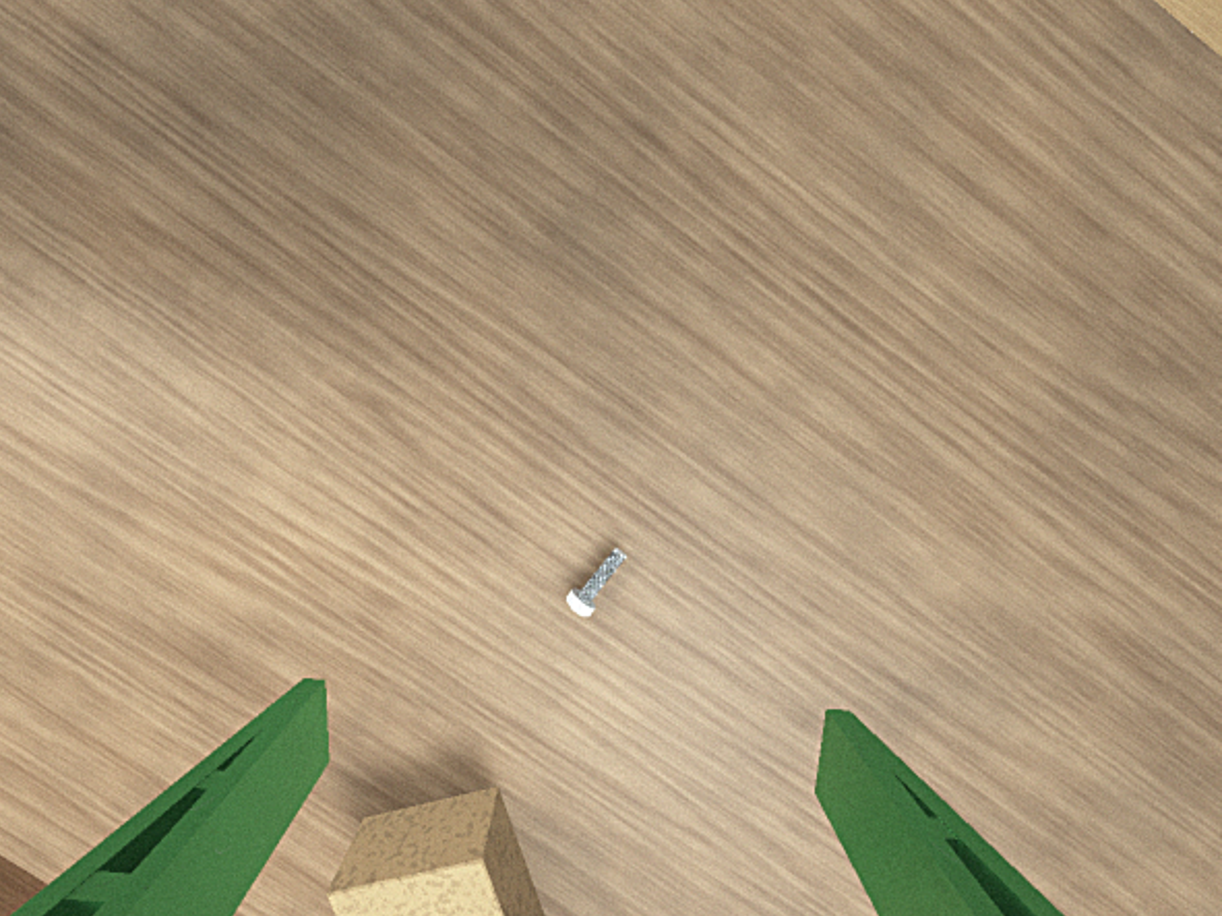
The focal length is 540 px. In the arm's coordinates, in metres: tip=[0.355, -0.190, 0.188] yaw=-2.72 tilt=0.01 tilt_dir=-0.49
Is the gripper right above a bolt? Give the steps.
Bolt: at (594, 584)
Where the gripper would land: (579, 540)
Error right in the image ~ 0.006 m
Error up in the image ~ -0.015 m
Image right, in the arm's axes = (cos(yaw), sin(yaw)) = (cos(-2.72), sin(-2.72)) = (-0.912, -0.409)
Image up, in the arm's axes = (-sin(yaw), cos(yaw)) = (0.409, -0.912)
Move = error right * image right + error up * image up = 0.006 * (-0.912, -0.409) + (-0.015) * (0.409, -0.912) = (-0.012, 0.011) m
Goal = tip + move = (0.355, -0.190) + (-0.012, 0.011) = (0.343, -0.179) m
Length of the move = sqrt((-0.012)**2 + 0.011**2) = 0.016 m
Lined up (within 0.02 m)? 0.016 < 0.02, so yes
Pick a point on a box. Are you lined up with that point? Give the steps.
Box: at (441, 883)
Where the gripper would land: (579, 540)
Error right in the image ~ -0.048 m
Error up in the image ~ -0.126 m
Image right, in the arm's axes = (cos(yaw), sin(yaw)) = (cos(-2.72), sin(-2.72)) = (-0.912, -0.409)
Image up, in the arm's axes = (-sin(yaw), cos(yaw)) = (0.409, -0.912)
Move = error right * image right + error up * image up = -0.048 * (-0.912, -0.409) + (-0.126) * (0.409, -0.912) = (-0.008, 0.135) m
Goal = tip + move = (0.355, -0.190) + (-0.008, 0.135) = (0.347, -0.055) m
Length of the move = sqrt((-0.008)**2 + 0.135**2) = 0.135 m
Lined up (within 0.02 m)? 0.135 >= 0.02, so no
